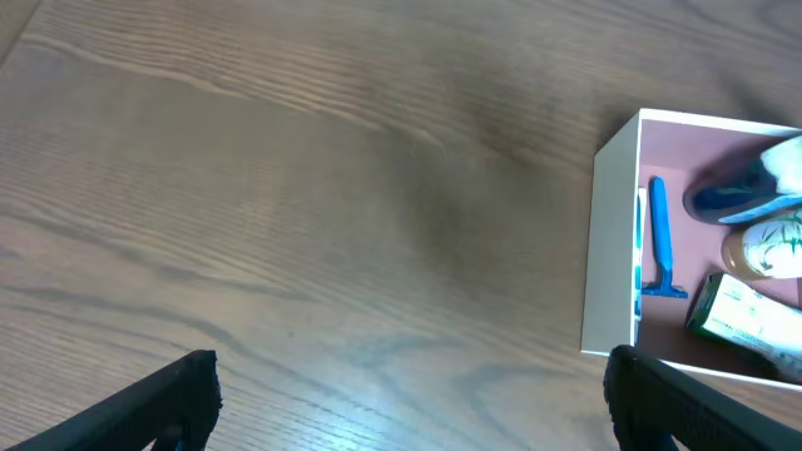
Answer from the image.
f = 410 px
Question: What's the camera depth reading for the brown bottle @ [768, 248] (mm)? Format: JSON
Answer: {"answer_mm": 313}

